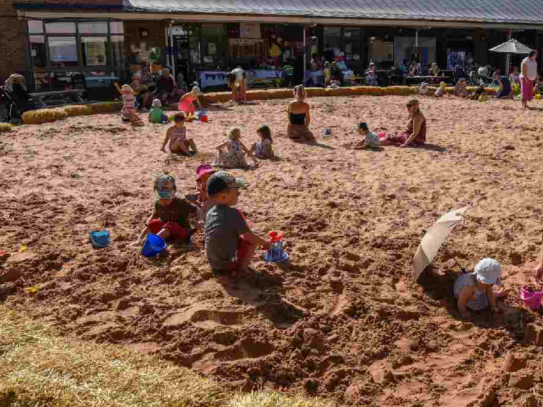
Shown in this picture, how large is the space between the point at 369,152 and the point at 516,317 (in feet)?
23.9

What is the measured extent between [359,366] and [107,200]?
213 inches

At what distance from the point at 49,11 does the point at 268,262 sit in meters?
20.2

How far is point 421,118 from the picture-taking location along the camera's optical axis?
12.6m

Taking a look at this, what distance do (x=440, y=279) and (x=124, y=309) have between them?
290 centimetres

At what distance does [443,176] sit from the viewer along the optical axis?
32.5ft

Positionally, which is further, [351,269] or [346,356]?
[351,269]

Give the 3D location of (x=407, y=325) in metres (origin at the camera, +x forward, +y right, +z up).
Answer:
(5.12, 1.14, -1.02)

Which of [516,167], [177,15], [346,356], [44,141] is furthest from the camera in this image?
[177,15]

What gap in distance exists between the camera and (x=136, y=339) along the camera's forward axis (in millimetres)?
5116

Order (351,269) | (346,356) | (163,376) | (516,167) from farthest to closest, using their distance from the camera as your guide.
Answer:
(516,167) > (351,269) > (346,356) > (163,376)

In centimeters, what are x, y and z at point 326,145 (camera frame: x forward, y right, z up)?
(1308, 117, 119)

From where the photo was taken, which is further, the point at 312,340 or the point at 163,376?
the point at 312,340

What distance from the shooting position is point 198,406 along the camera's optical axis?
3512 millimetres

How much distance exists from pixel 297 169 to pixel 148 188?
2508 millimetres

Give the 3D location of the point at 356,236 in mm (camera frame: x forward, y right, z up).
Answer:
(7128, 981, -374)

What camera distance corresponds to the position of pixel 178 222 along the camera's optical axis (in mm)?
7197

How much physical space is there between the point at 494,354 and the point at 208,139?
33.7 feet

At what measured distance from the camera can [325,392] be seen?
432cm

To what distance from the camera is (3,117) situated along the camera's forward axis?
1957 centimetres

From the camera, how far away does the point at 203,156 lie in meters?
12.2

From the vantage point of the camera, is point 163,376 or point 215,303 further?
point 215,303

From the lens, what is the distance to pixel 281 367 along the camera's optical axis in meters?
4.54
